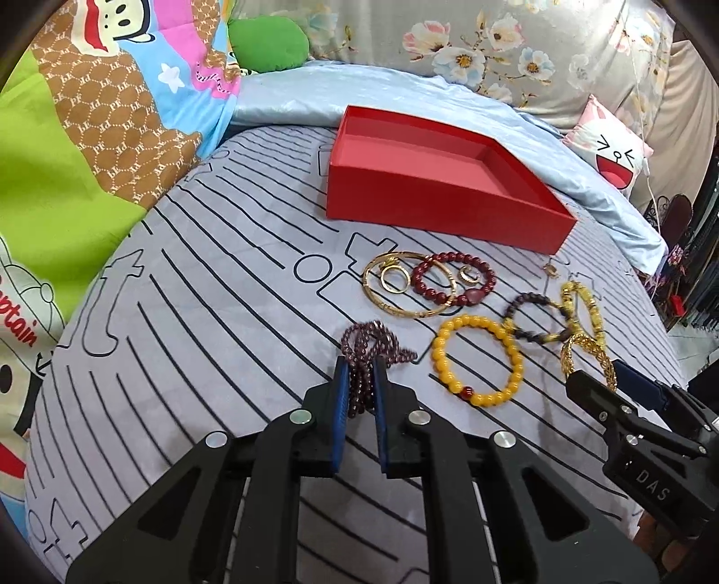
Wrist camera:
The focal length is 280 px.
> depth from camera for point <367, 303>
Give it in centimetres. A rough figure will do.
17 centimetres
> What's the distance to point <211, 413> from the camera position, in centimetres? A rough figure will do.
11 centimetres
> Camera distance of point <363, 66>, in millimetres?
810 millimetres
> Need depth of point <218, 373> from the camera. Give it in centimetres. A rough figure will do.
13 centimetres
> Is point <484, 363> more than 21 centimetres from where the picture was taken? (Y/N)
N
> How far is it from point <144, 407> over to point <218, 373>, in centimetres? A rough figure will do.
5 centimetres
